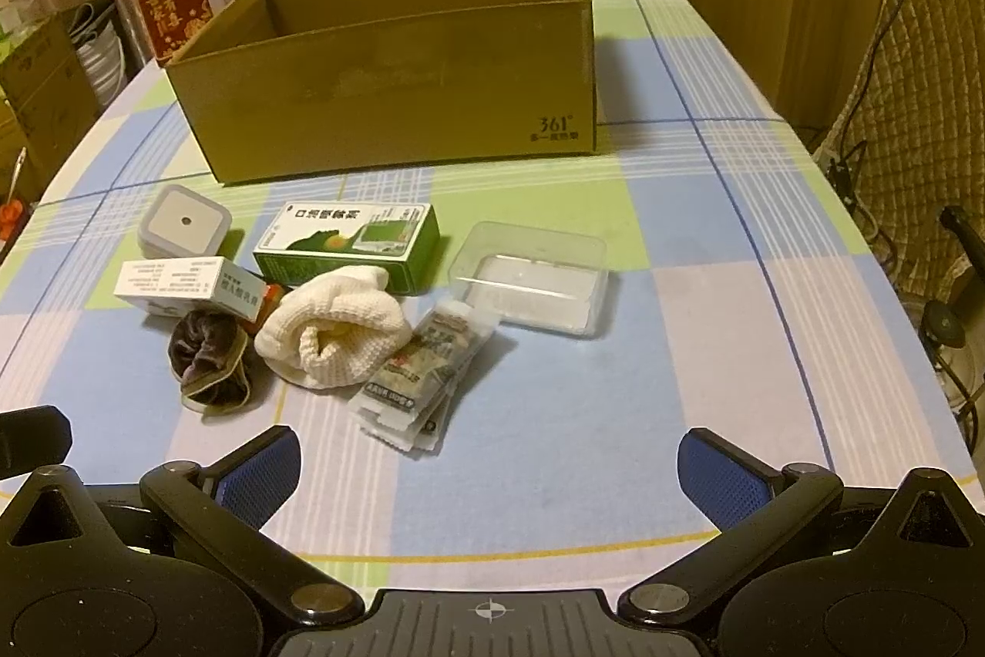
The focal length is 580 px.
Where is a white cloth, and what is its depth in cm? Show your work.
Position in the image: (338, 325)
Edge pixels: (308, 281), (352, 383)
Size in pixels = sqrt((352 - 308)**2 + (383 - 281)**2) = 111 px
Physical size ~ 6.1 cm
Depth = focal length * physical size / size in pixels = 580 * 6.1 / 111 = 31.9 cm
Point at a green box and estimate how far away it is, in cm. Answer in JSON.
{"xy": [313, 238], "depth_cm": 36.5}
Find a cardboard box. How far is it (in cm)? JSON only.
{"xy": [445, 50], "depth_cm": 37.6}
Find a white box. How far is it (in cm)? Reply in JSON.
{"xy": [167, 287], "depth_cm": 31.7}
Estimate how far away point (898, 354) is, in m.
0.283
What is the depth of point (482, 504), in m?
0.265
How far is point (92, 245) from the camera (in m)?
0.453
